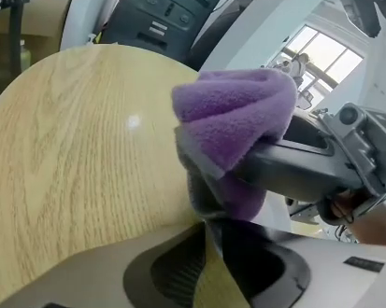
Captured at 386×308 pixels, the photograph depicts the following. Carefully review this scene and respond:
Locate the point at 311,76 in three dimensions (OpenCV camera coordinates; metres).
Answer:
(4.014, -2.746, 3.416)

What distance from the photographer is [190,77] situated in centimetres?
33.4

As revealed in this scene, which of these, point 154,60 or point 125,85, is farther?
point 154,60

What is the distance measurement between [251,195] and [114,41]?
103.2 cm

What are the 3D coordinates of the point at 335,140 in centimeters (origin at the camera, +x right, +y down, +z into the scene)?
(12.6, -1.2, 8.8)

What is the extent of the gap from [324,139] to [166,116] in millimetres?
176

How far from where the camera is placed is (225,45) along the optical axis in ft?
2.28

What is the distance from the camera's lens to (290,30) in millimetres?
507

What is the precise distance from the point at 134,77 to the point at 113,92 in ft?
0.20

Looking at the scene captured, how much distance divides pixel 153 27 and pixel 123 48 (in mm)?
689

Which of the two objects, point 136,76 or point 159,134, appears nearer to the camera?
point 159,134

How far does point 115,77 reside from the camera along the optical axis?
166 millimetres

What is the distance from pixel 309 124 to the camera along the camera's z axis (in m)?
0.11

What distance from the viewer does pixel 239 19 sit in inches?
23.64

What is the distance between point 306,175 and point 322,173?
0.042 feet

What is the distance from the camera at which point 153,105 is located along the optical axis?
0.586 feet

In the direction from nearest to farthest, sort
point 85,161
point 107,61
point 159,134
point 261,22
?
point 85,161
point 159,134
point 107,61
point 261,22

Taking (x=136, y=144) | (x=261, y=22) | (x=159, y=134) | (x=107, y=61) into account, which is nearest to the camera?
(x=136, y=144)

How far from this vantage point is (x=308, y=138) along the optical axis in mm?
108

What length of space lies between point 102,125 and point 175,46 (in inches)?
37.87

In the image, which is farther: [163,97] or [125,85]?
[163,97]

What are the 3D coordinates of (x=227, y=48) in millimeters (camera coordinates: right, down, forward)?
(182, -619, 679)

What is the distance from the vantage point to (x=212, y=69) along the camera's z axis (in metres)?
0.77
